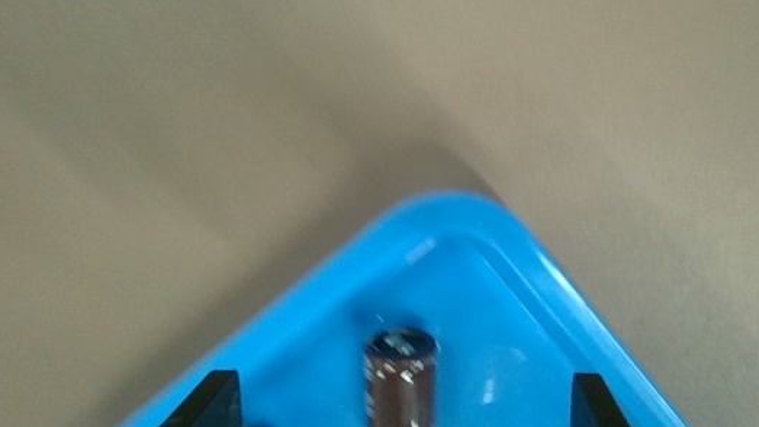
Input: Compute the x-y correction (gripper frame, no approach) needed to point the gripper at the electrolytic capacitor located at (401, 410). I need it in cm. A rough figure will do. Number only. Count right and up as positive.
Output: -1, -3
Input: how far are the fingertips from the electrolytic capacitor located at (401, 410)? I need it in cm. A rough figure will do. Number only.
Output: 6
